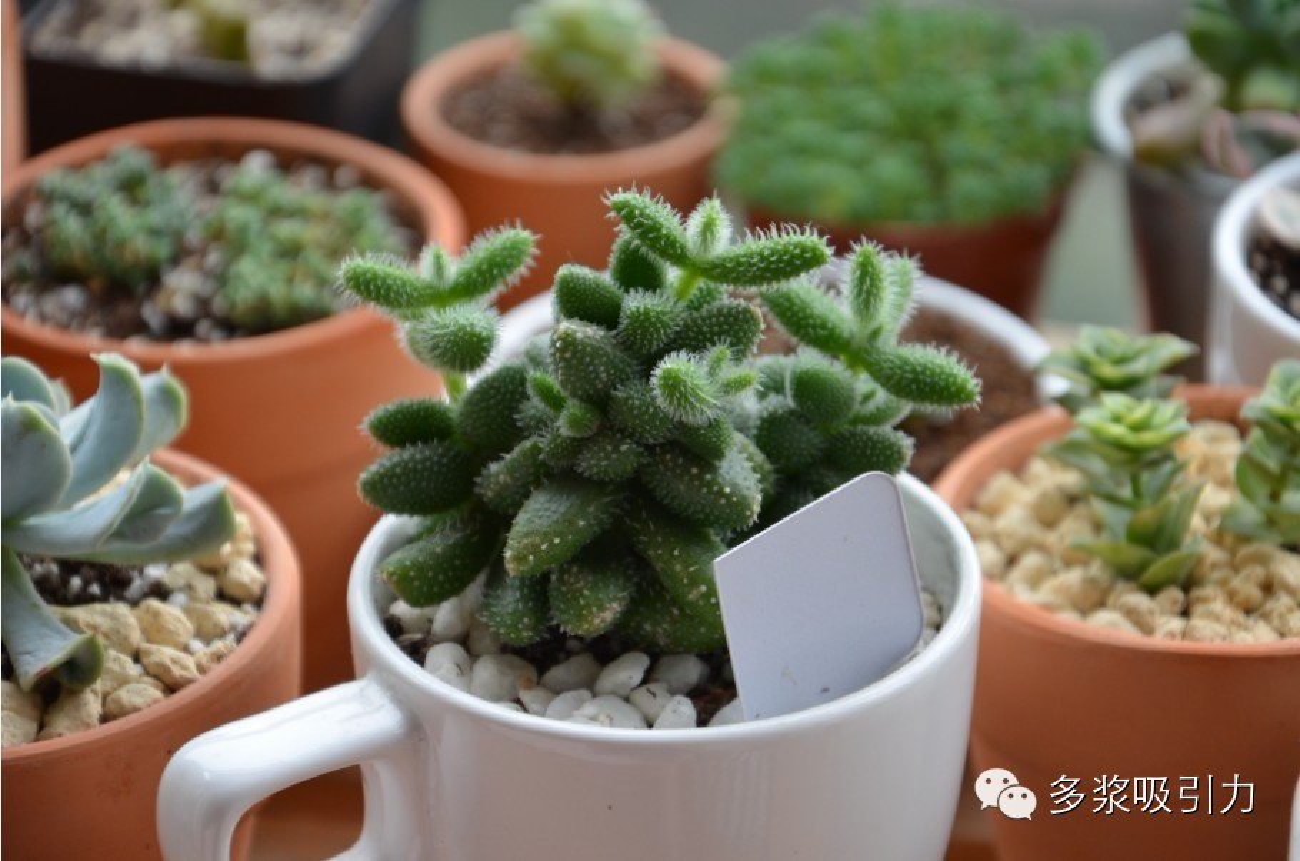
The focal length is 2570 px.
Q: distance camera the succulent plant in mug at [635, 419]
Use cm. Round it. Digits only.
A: 40
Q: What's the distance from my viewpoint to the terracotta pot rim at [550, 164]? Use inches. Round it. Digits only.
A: 25
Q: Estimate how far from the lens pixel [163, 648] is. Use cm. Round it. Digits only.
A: 44
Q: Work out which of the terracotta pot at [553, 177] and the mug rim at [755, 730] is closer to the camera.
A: mug rim
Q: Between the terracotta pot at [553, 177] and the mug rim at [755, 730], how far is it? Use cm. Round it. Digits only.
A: 28
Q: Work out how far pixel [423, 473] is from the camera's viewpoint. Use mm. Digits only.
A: 413
